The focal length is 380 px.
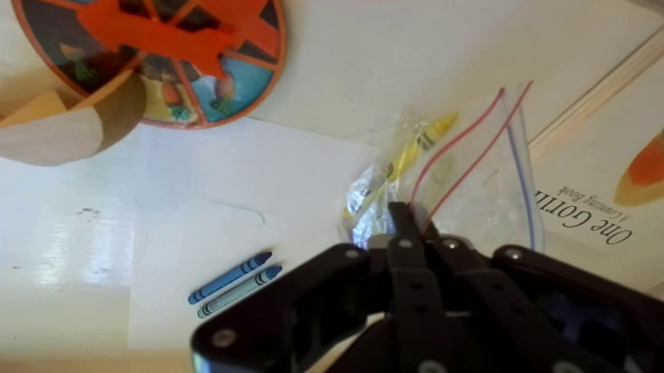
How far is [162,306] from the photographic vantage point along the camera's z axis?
0.304 meters

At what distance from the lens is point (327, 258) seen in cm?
11.8

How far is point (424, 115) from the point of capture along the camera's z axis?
0.202 meters

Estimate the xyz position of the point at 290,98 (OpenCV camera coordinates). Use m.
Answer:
(-0.022, -0.043, 0.183)

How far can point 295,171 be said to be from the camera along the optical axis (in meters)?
0.219

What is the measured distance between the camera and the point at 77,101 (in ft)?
0.520

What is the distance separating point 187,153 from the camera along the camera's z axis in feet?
0.655

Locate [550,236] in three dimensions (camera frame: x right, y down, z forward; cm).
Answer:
(16.6, 3.8, 29.4)

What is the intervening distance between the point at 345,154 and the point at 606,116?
149 millimetres

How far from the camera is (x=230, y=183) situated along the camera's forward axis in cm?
21.9

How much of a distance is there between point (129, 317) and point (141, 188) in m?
0.155

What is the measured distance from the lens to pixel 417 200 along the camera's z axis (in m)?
0.169

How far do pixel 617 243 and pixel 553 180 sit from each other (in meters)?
0.123

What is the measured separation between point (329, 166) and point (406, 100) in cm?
5.7

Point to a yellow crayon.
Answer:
[409,152]

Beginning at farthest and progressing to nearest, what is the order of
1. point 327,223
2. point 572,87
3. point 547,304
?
1. point 327,223
2. point 572,87
3. point 547,304

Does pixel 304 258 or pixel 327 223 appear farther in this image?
pixel 304 258

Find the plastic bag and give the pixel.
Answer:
(467, 192)

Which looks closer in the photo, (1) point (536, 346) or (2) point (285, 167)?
(1) point (536, 346)
